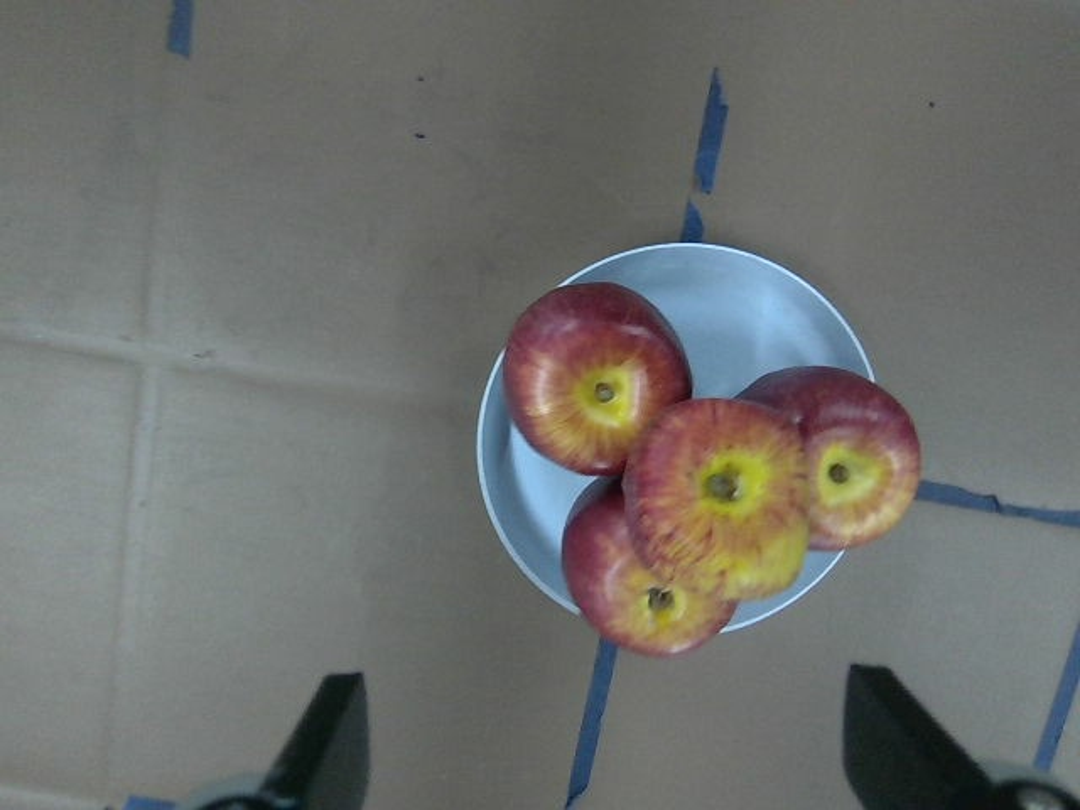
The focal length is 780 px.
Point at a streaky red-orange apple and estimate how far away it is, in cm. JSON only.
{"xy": [594, 361], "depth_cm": 29.1}
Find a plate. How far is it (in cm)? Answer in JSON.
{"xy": [748, 319], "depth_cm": 35.4}
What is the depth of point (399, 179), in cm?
34.6
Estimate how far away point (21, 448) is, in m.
0.36
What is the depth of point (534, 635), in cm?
38.6
